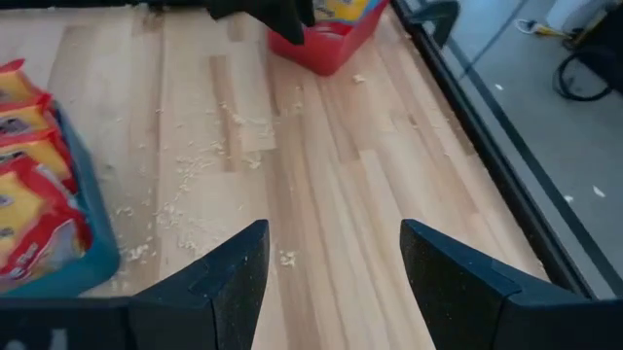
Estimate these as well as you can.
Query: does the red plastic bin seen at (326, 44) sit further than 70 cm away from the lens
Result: No
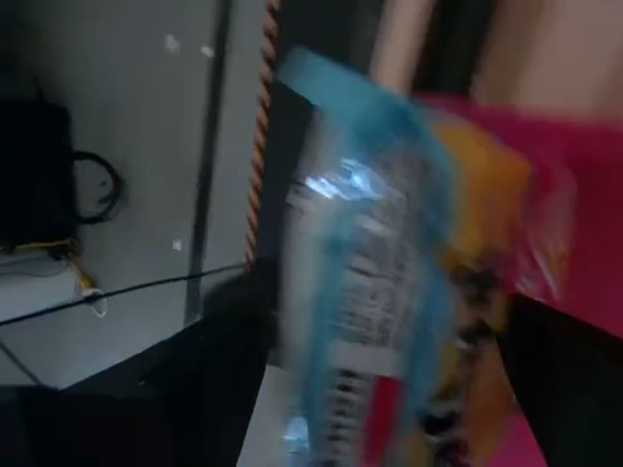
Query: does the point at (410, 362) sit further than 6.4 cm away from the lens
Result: Yes
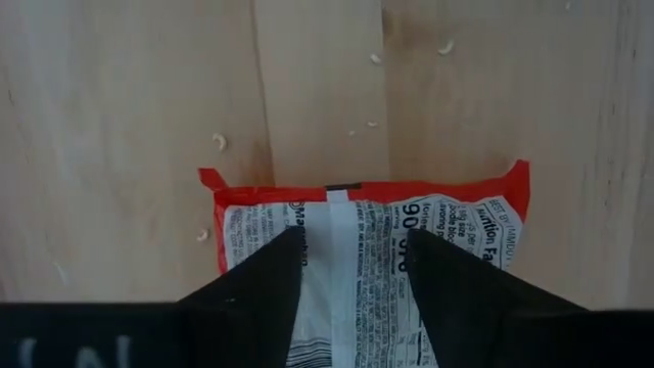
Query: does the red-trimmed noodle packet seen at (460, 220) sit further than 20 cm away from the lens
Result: No
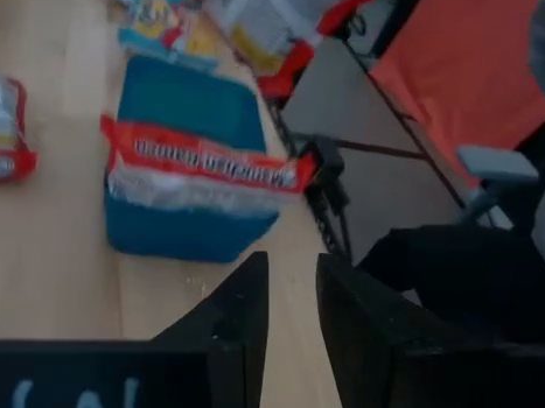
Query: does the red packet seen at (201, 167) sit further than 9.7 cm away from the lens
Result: Yes
